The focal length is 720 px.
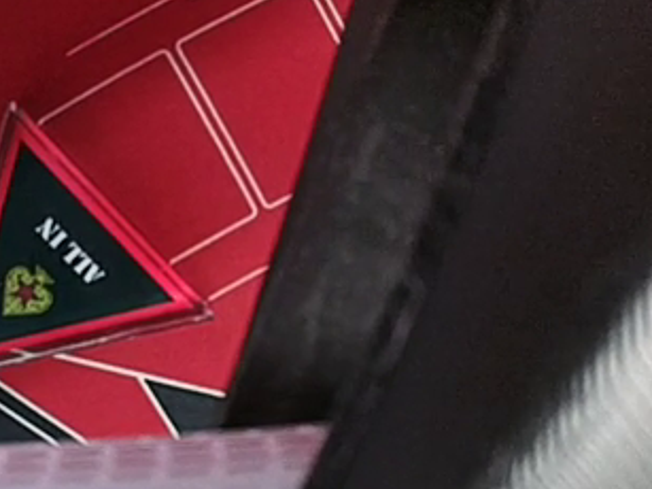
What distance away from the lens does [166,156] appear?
0.17 metres

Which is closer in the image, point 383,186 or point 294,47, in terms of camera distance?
point 383,186

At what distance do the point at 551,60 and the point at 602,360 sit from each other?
13 mm

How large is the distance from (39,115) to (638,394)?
0.522ft

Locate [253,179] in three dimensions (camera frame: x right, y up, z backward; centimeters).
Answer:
(-1.7, 1.6, -17.2)

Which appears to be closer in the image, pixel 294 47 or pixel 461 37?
pixel 461 37

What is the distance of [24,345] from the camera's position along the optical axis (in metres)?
0.16

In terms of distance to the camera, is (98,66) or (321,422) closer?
(321,422)

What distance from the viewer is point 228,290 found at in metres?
0.17

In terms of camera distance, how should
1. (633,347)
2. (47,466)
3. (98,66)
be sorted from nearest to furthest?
(633,347) < (47,466) < (98,66)

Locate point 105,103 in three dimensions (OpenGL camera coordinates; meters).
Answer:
(-0.050, 0.034, -0.160)

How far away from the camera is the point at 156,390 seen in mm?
175

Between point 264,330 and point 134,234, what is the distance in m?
0.11

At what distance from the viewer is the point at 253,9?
165 millimetres

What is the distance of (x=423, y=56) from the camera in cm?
5.3

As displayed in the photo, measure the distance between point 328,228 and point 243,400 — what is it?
0.049 ft

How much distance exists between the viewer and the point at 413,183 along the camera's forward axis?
5.4 cm

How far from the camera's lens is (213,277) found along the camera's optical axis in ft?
0.57

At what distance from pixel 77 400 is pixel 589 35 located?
16.7cm

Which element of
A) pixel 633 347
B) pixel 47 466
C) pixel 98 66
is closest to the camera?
pixel 633 347

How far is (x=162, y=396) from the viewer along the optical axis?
175 mm

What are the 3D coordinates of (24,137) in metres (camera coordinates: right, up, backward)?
(-0.068, 0.026, -0.153)
